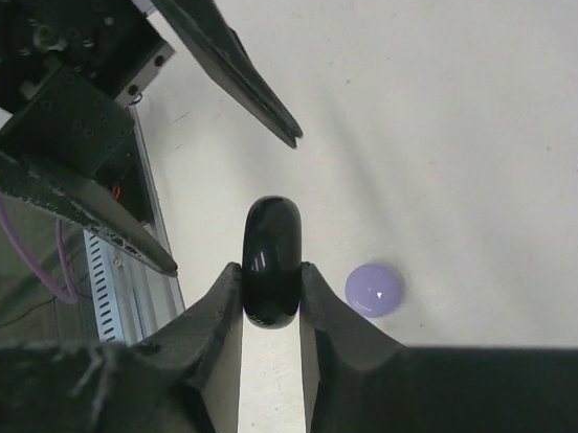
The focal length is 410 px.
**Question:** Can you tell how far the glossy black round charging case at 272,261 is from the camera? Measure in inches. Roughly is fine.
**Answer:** Around 5 inches.

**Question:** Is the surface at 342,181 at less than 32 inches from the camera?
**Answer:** yes

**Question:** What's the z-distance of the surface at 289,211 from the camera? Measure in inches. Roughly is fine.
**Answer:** The surface at 289,211 sits about 6 inches away.

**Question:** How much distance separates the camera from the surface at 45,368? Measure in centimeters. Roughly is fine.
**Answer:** 3 centimeters or so.

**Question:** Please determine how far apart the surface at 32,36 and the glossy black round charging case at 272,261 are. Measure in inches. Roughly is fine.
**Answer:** Looks like 5 inches.

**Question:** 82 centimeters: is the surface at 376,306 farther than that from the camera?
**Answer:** no

